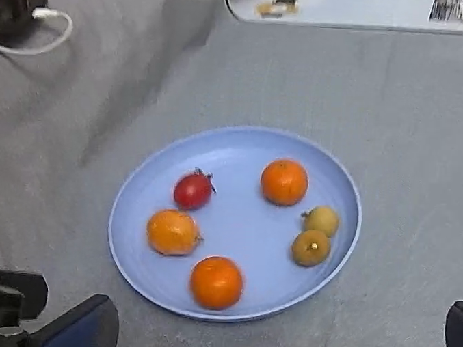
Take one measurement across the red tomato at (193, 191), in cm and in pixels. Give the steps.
Actual span: about 3.4 cm
Edge pixels: (174, 201), (211, 182)
Span in the image = sqrt((211 - 174)^2 + (201 - 182)^2) = 42 px
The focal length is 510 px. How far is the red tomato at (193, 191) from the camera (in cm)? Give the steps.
Distance from the camera = focal length * actual span / span in the image = 510 * 3.4 / 42 = 41.3 cm
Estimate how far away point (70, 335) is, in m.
0.102
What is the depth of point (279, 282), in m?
0.370
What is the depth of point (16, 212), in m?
0.358
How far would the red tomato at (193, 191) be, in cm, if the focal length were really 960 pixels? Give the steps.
Distance from the camera = focal length * actual span / span in the image = 960 * 3.4 / 42 = 77.7 cm
